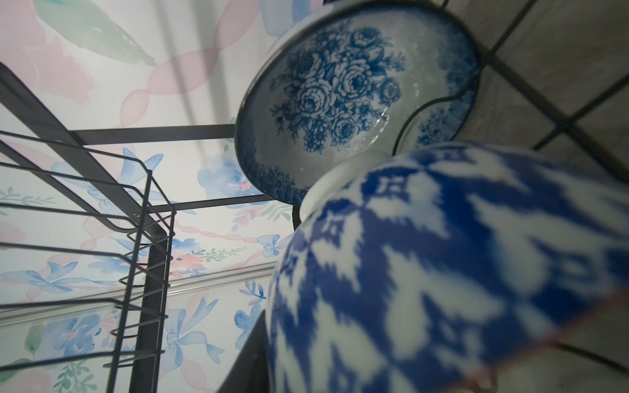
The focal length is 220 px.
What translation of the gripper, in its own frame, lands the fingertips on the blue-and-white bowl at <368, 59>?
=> 1.7 in right, then 3.8 in up, then 3.3 in forward
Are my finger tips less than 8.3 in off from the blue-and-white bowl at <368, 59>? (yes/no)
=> yes
